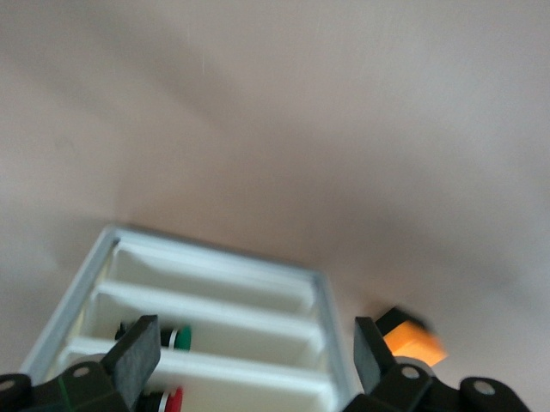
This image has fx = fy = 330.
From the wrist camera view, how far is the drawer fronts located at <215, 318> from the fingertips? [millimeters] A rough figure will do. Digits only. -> 223
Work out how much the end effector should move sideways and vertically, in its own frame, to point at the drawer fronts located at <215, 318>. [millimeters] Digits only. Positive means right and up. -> [-60, -77]
